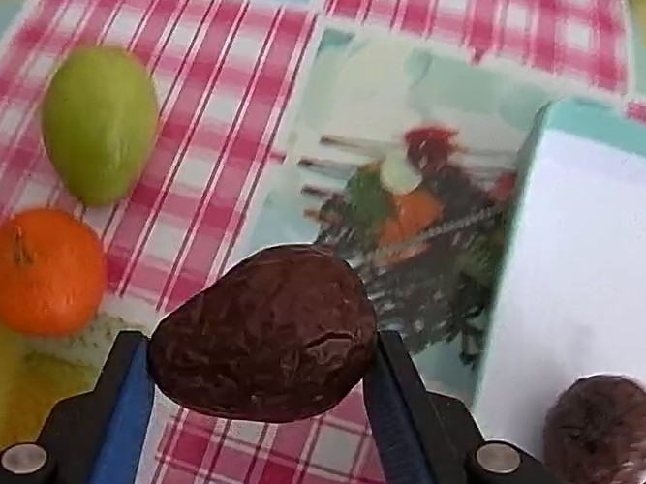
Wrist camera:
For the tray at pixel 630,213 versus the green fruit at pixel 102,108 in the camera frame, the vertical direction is down.
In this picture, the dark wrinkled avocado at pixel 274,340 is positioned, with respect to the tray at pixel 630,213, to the left.
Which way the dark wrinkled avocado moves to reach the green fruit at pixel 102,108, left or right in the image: left.
